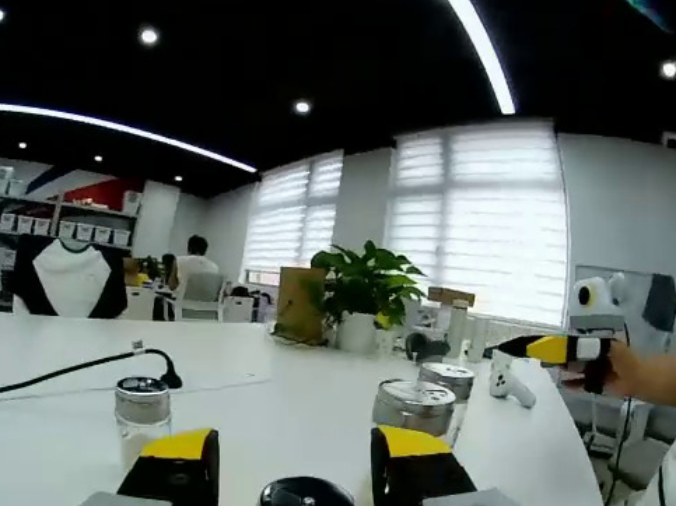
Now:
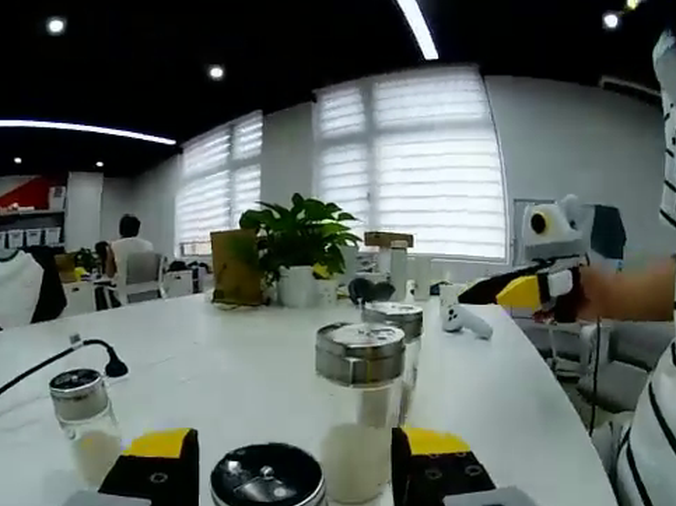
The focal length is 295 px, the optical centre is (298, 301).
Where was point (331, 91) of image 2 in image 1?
[410, 139]
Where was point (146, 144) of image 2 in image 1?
[225, 167]
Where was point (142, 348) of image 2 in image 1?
[201, 367]
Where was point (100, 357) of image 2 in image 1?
[158, 366]
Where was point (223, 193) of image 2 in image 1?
[295, 228]
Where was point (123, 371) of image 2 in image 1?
[177, 384]
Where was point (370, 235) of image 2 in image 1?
[433, 290]
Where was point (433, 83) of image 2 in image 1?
[508, 138]
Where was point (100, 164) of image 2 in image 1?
[178, 178]
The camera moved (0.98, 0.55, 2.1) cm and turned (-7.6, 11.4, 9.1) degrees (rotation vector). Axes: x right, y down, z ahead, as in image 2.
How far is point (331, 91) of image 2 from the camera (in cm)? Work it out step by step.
In image 1: (410, 139)
Lens distortion: too large to triangulate
Estimated depth ≈ 238.3 cm
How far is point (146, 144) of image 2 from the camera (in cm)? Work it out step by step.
In image 1: (225, 167)
Lens distortion: too large to triangulate
Estimated depth ≈ 376.8 cm
